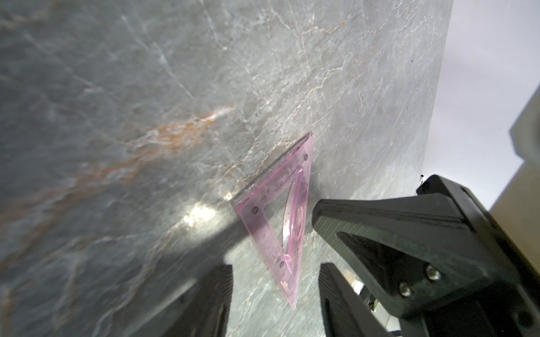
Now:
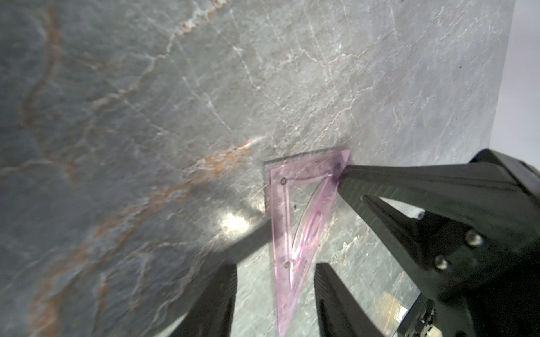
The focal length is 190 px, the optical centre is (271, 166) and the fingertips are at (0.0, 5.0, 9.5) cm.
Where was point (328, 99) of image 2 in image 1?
[301, 74]
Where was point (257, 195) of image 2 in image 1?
[225, 176]
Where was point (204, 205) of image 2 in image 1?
[158, 189]
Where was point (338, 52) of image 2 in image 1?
[311, 23]
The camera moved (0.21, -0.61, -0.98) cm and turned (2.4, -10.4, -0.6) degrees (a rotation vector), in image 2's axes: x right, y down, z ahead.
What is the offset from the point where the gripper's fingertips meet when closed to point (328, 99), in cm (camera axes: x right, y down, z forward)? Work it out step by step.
In image 1: (301, 74)
Lens distortion: small
With the camera's turn undone = (301, 74) rotated by (-2.4, 10.4, 0.6) degrees = (338, 80)
Disparity in y = 80 − 99 = -19 px
Pixels from centre = 80 − 166 = -86 px
Depth = (focal length × move down − pixels from centre × move ahead) ÷ disparity = (190 × (-0.61) − (-86) × (-0.98)) ÷ (-19) = (-115.9 − 84.28) ÷ (-19) = -200.18 ÷ (-19) = 10.5 cm
Right of the camera ≈ 3.2 cm
Down from the camera ≈ -3.5 cm
From the fingertips = (right, down, depth) − fingertips = (3.2, -3.5, 10.5) − (0.0, 5.0, 9.5) = (3.2, -8.5, 1.0) cm
Would closing now pinch that exact spot? no
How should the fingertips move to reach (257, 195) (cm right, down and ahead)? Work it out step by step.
In image 1: (225, 176)
Lens distortion: small, but non-square pixels can throw off triangulation
Depth by eye ≈ 9.7 cm
Right of the camera = (x − centre x) × depth ÷ focal length = (257 − 271) × 9.7 ÷ 190 = -0.7 cm
Down from the camera = (y − centre y) × depth ÷ focal length = (195 − 166) × 9.7 ÷ 190 = 1.5 cm
From the fingertips = (right, down, depth) − fingertips = (-0.7, 1.5, 9.7) − (0.0, 5.0, 9.5) = (-0.7, -3.5, 0.2) cm
Would closing now pinch that exact spot? no
